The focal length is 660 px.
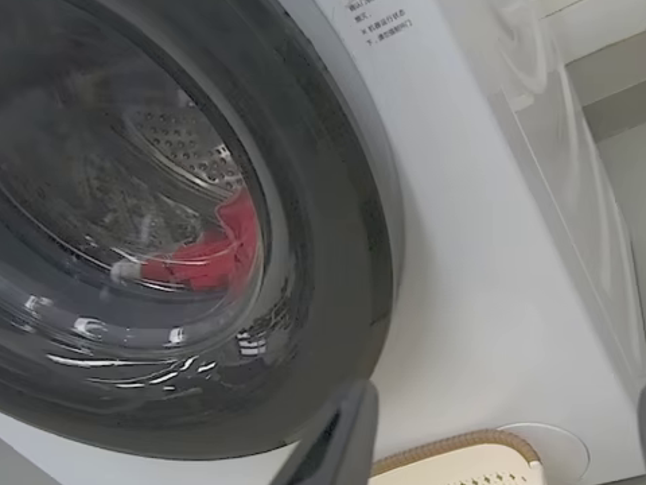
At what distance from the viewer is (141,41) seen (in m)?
0.431

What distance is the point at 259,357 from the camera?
564 millimetres

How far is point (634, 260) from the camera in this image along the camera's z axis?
2.849 ft

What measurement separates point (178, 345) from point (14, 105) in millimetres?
225

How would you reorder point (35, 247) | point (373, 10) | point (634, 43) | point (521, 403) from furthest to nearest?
point (634, 43) → point (35, 247) → point (521, 403) → point (373, 10)

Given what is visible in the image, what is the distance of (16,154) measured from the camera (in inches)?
25.29

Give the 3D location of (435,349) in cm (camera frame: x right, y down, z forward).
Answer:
(9.0, 8.7, 53.6)

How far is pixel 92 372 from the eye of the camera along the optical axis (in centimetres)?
66.8

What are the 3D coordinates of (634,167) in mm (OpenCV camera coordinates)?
(527, -136, 1084)

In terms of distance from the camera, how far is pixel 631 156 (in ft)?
3.679

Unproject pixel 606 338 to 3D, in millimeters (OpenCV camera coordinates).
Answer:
(228, 75, 504)

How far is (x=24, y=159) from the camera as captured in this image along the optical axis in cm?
64.6

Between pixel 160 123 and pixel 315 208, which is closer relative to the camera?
pixel 315 208

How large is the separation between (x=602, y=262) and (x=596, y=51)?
2.736 feet

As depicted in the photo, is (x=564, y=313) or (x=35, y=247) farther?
(x=35, y=247)

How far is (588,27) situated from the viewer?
49.75 inches

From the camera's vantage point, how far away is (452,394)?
56.0 centimetres

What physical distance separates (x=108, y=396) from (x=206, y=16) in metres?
0.398

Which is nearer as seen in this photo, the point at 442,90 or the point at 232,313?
the point at 442,90

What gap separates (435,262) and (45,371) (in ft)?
1.296

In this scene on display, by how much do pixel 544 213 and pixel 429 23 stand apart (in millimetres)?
147

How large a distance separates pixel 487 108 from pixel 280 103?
124 mm

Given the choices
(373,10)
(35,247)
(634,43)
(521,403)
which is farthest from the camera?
(634,43)
